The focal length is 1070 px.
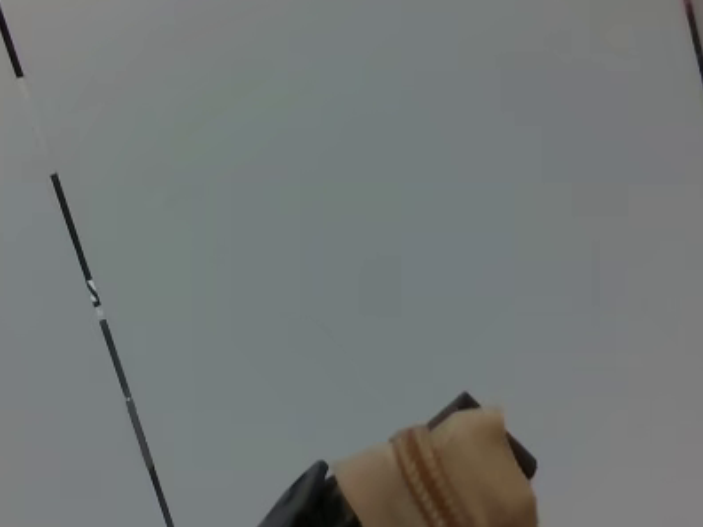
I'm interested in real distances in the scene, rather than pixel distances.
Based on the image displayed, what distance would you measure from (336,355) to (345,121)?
5.54 inches

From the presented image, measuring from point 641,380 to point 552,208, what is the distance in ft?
0.42

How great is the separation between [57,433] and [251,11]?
0.27 m

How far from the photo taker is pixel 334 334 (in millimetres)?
647

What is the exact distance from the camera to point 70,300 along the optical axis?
0.61 meters

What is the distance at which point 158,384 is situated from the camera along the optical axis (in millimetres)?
626

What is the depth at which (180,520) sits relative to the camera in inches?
25.24

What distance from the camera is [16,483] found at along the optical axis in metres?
0.61

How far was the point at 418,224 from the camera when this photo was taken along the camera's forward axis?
64.8 cm

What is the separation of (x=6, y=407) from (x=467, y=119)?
317 mm

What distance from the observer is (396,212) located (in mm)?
644

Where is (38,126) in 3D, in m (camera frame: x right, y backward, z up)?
(-0.173, -0.587, 0.075)

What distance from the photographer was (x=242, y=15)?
0.60m

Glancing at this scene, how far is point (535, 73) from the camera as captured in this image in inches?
25.65

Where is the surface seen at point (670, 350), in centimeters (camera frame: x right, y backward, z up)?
(20.3, -70.1, -5.6)

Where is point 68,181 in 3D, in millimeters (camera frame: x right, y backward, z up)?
(-158, -596, 46)

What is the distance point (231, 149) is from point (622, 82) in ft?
0.80

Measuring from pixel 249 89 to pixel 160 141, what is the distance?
0.192 ft
